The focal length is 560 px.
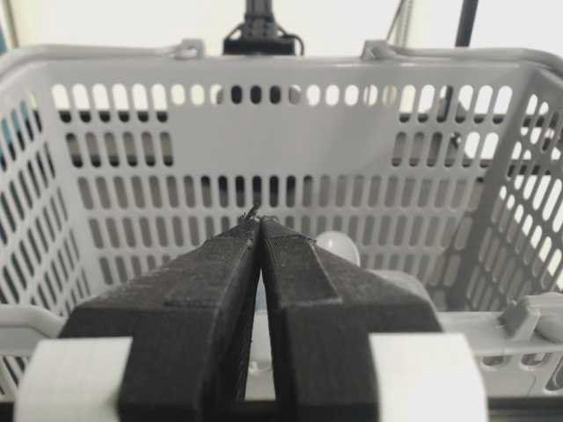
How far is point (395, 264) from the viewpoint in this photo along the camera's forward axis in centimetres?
54.6

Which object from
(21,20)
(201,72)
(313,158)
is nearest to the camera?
(201,72)

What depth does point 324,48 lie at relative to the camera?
109.3 cm

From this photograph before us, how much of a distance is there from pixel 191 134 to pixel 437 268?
0.278 meters

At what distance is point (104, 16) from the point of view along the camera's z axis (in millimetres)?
1046

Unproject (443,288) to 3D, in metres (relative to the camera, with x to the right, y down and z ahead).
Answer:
(0.173, 0.082, 0.561)

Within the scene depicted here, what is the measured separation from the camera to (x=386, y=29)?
1073 millimetres

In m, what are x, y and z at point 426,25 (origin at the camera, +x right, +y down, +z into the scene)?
(0.297, -0.350, 1.070)

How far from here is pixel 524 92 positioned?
42.3 centimetres

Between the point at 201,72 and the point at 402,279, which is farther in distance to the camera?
the point at 402,279

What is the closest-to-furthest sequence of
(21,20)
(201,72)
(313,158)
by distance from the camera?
1. (201,72)
2. (313,158)
3. (21,20)

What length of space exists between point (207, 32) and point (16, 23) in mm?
359

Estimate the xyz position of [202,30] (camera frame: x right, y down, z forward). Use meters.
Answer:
(-0.130, -0.335, 1.057)

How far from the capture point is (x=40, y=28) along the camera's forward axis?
1.055m

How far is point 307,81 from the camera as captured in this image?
16.27 inches

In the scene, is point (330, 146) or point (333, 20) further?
point (333, 20)

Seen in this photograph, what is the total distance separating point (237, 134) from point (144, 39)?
2.303 feet

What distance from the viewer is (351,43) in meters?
1.086

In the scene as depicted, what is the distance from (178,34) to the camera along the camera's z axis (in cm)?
106.2

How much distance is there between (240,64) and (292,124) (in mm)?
71

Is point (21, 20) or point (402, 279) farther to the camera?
point (21, 20)

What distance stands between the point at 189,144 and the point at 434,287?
0.933 feet

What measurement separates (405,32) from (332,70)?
0.725 meters
